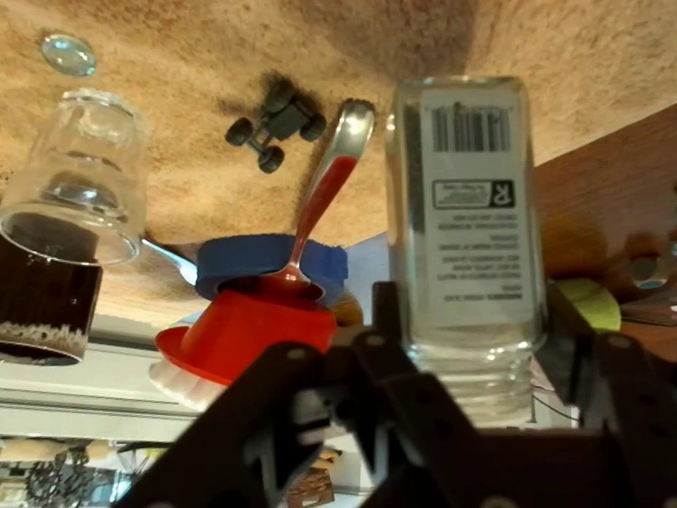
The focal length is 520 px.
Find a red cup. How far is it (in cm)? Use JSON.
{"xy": [247, 322], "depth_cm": 33.5}
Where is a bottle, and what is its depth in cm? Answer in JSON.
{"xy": [464, 238], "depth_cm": 14.2}
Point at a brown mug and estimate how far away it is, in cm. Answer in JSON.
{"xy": [15, 316], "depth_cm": 28.0}
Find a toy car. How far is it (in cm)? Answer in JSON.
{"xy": [288, 117], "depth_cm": 21.5}
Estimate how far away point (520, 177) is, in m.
0.15
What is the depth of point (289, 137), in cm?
24.1
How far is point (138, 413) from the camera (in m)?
1.69
